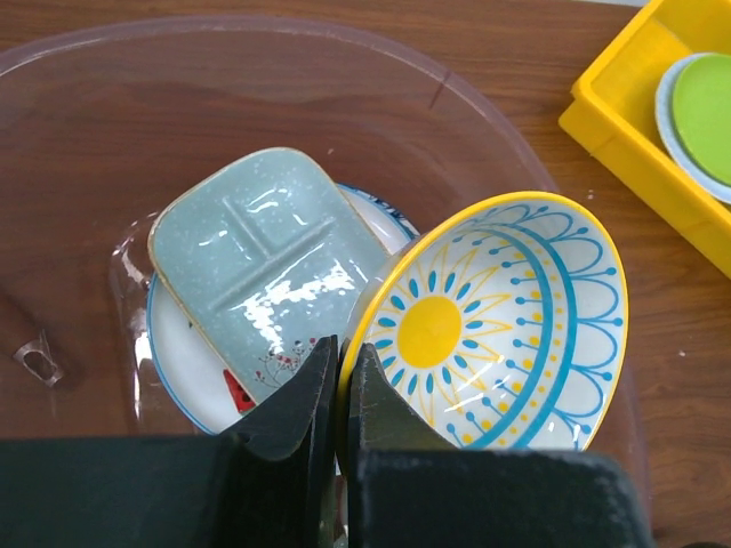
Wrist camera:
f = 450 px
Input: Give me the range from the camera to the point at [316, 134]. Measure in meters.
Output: 0.416 meters
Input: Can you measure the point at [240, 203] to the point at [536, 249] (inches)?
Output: 8.7 inches
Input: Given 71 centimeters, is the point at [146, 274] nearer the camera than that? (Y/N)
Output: Y
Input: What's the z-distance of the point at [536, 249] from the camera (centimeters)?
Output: 17.1 centimeters
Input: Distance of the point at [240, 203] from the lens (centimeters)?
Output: 31.9 centimeters
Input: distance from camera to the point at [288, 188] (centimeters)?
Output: 32.6 centimeters
